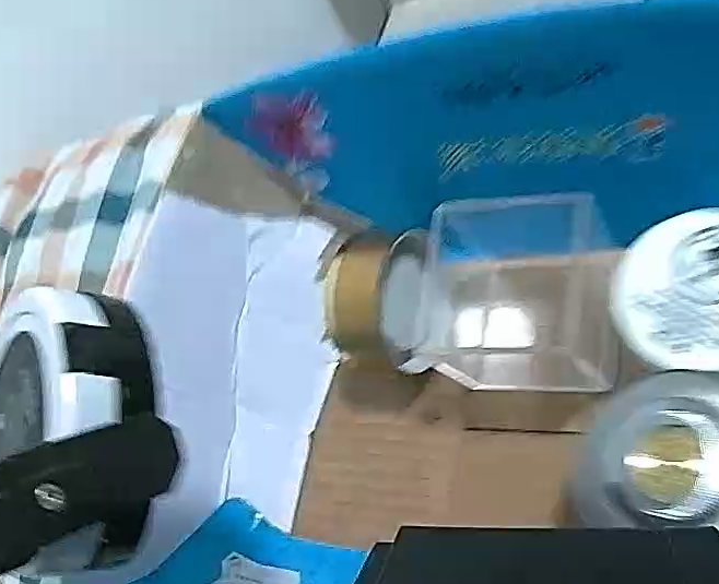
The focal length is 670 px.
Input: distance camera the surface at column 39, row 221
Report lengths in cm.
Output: 60.0
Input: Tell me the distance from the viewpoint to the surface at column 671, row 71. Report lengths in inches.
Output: 8.7
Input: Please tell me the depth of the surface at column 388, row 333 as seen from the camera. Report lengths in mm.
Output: 271
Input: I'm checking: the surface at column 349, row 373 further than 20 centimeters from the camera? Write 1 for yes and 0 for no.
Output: 1
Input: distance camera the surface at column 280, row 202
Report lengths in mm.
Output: 345
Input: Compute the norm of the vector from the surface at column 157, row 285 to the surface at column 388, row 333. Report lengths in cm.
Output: 11.4
